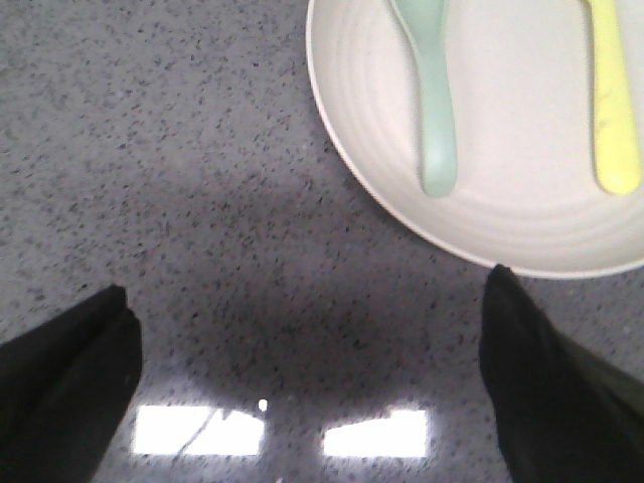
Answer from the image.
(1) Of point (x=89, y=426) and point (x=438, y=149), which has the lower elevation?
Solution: Point (x=438, y=149) is lower.
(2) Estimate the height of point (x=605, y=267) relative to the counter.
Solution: It's 1.0 inches up.
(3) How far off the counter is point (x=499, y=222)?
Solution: It's 0.0 inches up.
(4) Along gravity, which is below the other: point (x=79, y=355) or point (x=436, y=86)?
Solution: Point (x=436, y=86) is lower.
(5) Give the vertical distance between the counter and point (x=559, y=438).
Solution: Its height is 6.1 inches.
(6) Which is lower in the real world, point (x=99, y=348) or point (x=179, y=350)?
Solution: It's point (x=179, y=350).
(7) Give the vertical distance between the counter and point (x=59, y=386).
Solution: Its height is 6.2 inches.
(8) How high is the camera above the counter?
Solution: The camera is at 9.4 inches.
